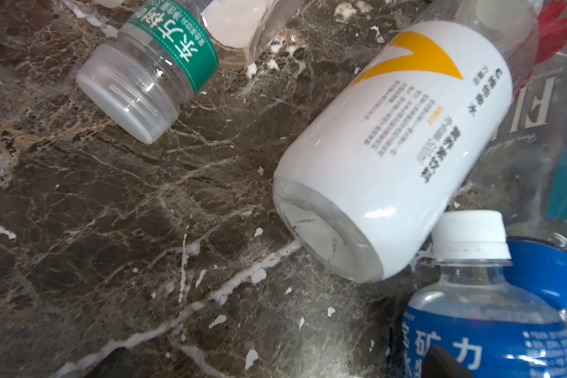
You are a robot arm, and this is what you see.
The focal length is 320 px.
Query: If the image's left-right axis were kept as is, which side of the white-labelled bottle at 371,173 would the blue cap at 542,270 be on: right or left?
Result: right
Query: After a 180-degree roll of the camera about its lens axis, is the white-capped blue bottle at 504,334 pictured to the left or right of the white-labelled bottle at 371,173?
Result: left
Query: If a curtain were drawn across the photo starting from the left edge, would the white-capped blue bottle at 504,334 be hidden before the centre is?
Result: no
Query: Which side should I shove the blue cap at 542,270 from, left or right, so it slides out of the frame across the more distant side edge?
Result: right
